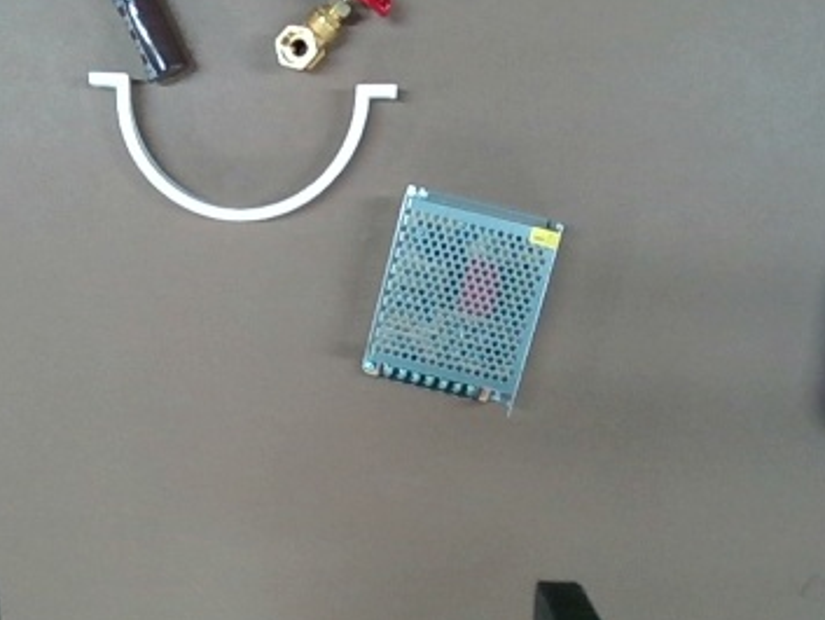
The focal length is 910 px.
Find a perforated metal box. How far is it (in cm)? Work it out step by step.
Pixel: (468, 260)
Edge pixels: (438, 389), (485, 203)
Size in the image = √((485 − 438)² + (389 − 203)²) = 192 px
True size ≈ 12.6 cm
Distance from the camera = focal length × true size ÷ size in the image = 910 × 12.6 ÷ 192 = 59.7 cm
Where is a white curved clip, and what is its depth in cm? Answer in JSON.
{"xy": [115, 80], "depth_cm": 58.0}
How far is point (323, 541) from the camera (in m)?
0.650
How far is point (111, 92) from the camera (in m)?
0.604
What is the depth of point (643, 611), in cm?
65.1
